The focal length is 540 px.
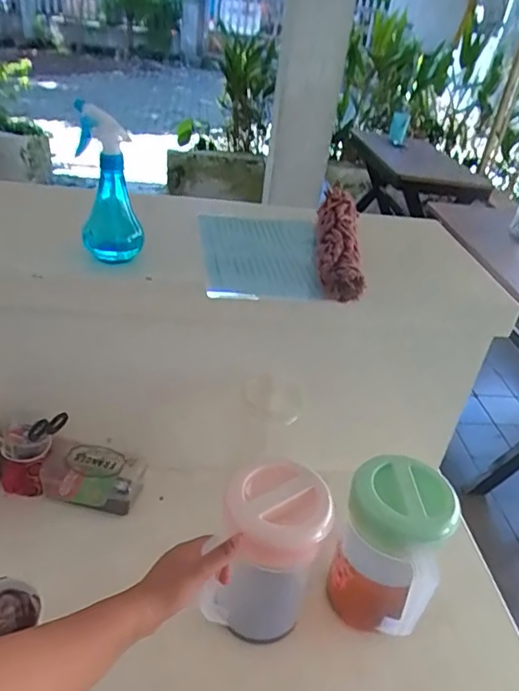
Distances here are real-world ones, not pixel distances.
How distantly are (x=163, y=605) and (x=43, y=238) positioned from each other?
798 mm

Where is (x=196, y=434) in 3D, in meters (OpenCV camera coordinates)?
(-0.105, 0.149, 0.894)

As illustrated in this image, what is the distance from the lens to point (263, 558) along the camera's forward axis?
0.58 meters

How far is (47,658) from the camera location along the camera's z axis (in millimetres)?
440

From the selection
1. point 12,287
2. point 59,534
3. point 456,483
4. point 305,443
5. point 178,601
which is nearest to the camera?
point 178,601

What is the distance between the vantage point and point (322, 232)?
87.2 centimetres

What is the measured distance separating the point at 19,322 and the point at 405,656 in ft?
2.28

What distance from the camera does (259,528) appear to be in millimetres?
582

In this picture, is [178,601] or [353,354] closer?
[178,601]

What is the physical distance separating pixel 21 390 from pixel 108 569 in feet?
1.03

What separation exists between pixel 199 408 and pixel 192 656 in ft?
1.16

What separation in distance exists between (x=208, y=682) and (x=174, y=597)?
0.19 meters

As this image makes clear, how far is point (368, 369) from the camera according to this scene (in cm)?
90.6

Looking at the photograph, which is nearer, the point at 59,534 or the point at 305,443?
the point at 59,534

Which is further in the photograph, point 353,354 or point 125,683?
point 353,354

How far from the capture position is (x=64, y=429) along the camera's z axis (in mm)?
863

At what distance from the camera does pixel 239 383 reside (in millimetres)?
852

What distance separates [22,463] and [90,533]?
0.16 m

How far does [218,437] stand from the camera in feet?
2.95

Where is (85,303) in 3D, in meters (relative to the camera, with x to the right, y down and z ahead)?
(-0.234, -0.057, 0.721)

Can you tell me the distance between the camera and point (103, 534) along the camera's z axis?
86.0 cm

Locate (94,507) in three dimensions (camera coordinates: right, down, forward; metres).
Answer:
(-0.262, 0.257, 0.848)

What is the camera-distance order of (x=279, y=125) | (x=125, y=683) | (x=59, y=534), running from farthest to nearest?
(x=279, y=125), (x=59, y=534), (x=125, y=683)
